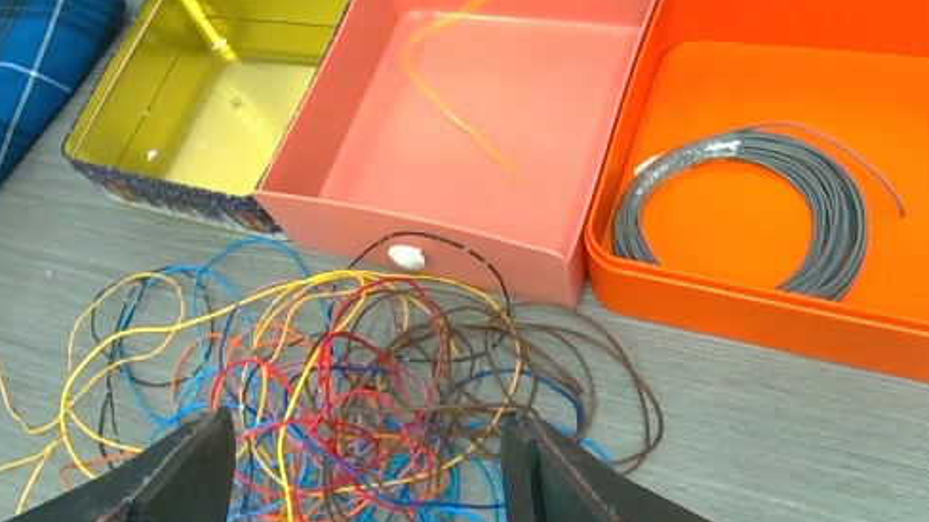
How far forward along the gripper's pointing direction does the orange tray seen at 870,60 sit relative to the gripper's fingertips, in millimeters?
The axial distance from the jaws to the orange tray seen at 870,60 is 299mm.
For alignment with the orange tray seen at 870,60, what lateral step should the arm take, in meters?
Compared with the fingertips, the orange tray seen at 870,60 sits off to the side by 0.270m to the right.
